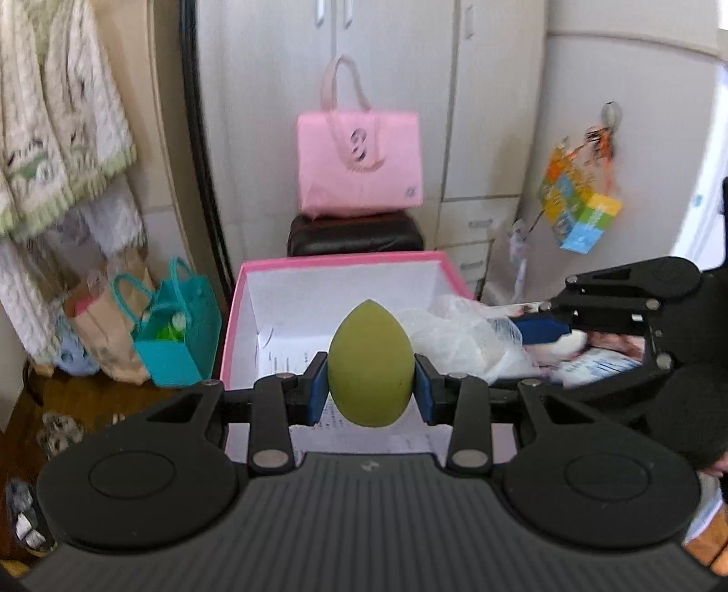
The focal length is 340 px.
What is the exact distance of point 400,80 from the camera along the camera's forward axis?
80.6 centimetres

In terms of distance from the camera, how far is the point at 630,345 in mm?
296

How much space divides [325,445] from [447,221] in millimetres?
979

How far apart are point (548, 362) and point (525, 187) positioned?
0.98 meters

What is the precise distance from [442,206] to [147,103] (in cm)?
98.9

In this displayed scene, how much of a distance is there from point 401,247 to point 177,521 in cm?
84.0

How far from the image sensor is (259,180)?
87.5 cm

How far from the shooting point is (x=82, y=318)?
66.4 centimetres

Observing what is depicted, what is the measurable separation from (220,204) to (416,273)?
0.74m

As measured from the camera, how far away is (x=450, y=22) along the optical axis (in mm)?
724

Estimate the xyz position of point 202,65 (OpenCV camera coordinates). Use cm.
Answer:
(-41.5, -54.1, 64.6)

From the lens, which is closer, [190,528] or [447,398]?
[190,528]

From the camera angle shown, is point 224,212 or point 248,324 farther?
point 224,212

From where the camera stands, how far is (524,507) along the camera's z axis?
0.04m

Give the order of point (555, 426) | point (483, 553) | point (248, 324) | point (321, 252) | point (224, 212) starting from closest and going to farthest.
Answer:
point (483, 553), point (555, 426), point (248, 324), point (321, 252), point (224, 212)

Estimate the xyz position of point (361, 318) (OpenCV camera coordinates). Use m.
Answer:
(-0.003, 0.014, 0.132)

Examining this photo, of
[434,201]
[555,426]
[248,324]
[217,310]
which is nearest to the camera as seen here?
[555,426]

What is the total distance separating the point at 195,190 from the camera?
1042 millimetres

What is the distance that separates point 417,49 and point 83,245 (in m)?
1.26

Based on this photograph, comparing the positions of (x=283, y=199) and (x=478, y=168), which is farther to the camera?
(x=478, y=168)

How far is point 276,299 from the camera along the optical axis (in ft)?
1.10

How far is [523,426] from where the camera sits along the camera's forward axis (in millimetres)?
77

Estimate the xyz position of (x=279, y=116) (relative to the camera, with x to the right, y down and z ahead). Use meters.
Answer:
(-0.230, -0.429, 0.786)
